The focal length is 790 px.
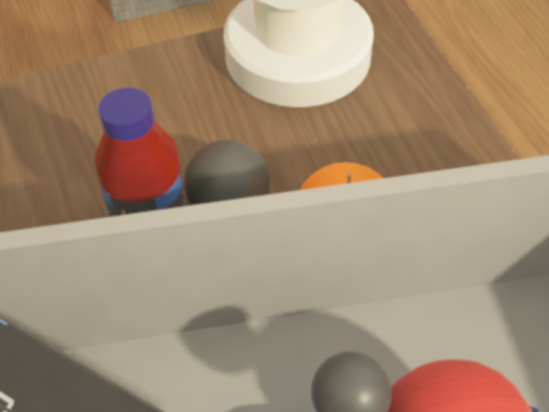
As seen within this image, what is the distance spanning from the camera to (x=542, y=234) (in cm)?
49.3

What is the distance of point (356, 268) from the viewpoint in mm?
488

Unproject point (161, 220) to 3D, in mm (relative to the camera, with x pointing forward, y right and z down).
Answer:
(423, -61, 8)

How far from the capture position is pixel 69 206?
22.87 inches

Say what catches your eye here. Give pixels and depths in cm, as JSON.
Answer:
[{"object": "ball", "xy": [351, 392], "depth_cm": 37.5}, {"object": "bottle", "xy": [136, 157], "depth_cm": 45.6}]

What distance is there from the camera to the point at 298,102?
24.82 inches

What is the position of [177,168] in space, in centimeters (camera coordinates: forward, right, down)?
(48.3, -6.0, -2.3)

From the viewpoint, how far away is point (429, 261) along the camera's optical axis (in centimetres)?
49.6

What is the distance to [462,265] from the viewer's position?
19.97 inches

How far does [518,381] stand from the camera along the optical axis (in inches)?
19.31

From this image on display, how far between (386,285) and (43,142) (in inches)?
11.63

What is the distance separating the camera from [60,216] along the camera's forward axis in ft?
1.888

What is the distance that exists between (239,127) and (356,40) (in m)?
0.119
